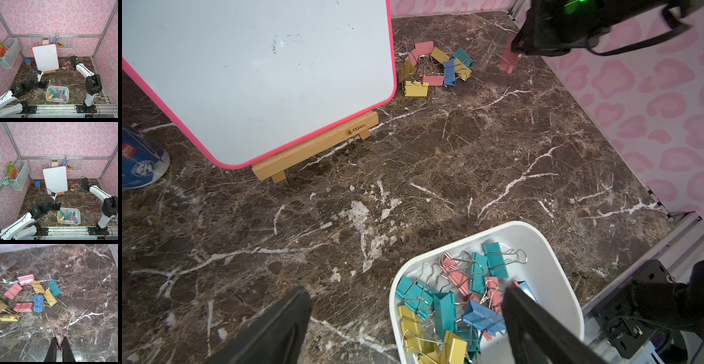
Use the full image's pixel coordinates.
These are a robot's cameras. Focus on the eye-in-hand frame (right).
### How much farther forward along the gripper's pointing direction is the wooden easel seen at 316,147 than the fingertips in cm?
22.3 cm

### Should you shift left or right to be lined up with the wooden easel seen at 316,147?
Left

